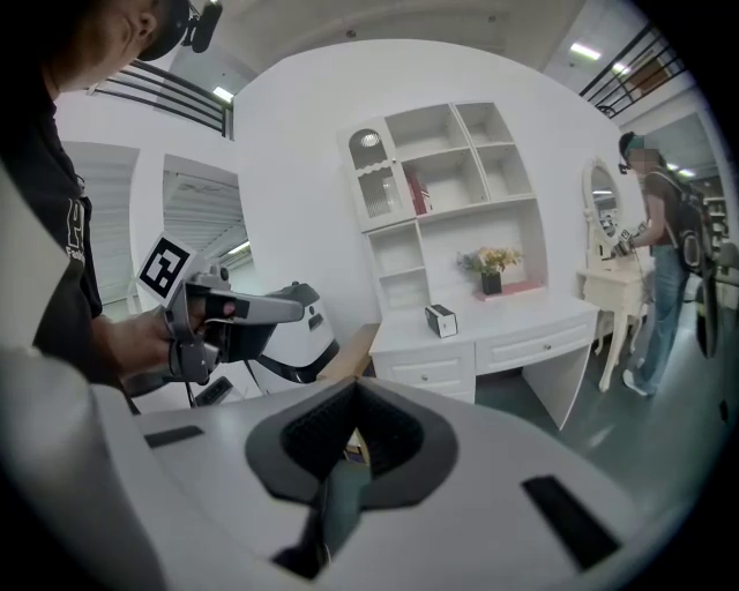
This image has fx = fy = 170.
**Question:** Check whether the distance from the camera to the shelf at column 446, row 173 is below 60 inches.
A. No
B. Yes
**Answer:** B

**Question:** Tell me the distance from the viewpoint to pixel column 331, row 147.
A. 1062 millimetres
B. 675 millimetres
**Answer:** A

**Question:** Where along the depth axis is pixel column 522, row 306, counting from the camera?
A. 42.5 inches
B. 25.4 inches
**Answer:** B

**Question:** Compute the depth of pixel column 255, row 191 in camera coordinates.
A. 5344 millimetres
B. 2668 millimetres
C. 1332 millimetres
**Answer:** C

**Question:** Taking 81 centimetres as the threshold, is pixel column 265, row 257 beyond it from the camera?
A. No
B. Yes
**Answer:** B

